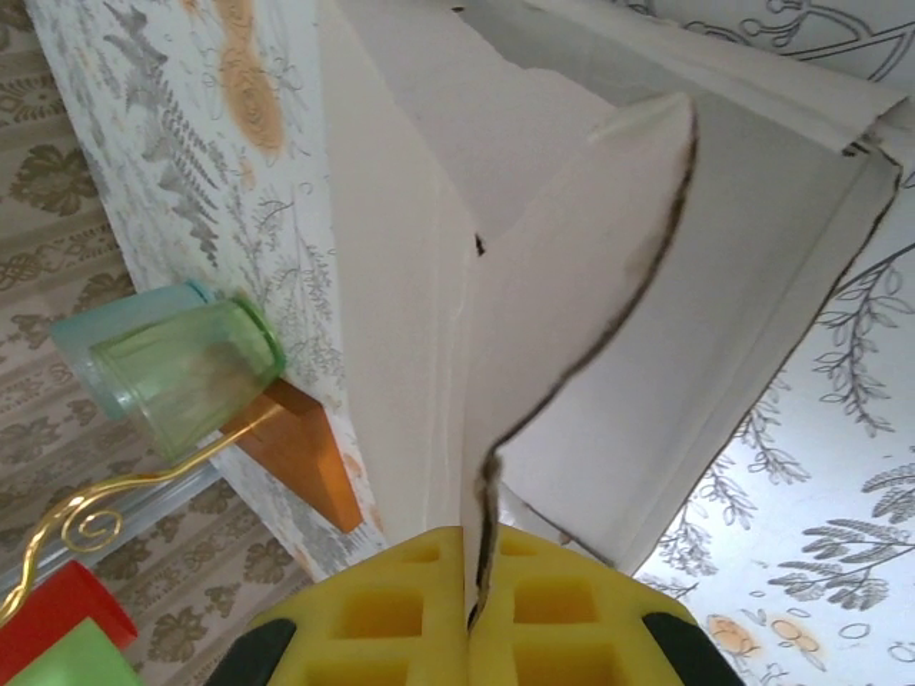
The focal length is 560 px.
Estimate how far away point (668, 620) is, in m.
0.062
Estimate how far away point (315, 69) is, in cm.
20.3
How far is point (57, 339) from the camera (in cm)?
35.4
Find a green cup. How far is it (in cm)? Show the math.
Pixel: (182, 372)
Endpoints: (127, 411), (255, 306)
Size in pixels = √((255 − 127)² + (411 − 306)²) = 166 px
Real size ≈ 9.7 cm
Distance from the camera = focal length × real size / size in pixels = 560 × 9.7 / 166 = 32.7 cm
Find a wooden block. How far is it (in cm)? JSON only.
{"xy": [290, 443], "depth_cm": 39.8}
